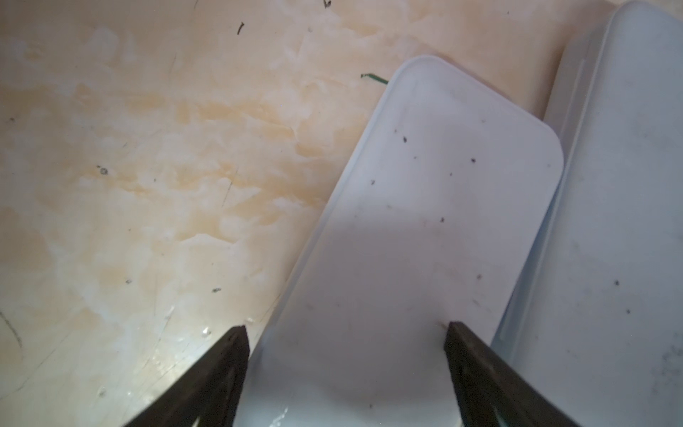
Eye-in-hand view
Q1. which one is more distant pixel (571, 19) or pixel (106, 184)
A1. pixel (571, 19)

Q2. Which would the camera see as farther away: pixel (127, 293) or pixel (231, 342)?
A2. pixel (127, 293)

Q3. Give me the range from the camera to pixel (65, 48). Measure in centimetres. Leave out the unit.
A3. 11.4

Q4. Can you estimate how far pixel (571, 19) is from pixel (127, 293) in centimetres? Leave out the unit.
A4. 27.7

Q5. i need the depth for pixel (597, 336)
Measure in centimetres. Leave out the unit.
A5. 10.6

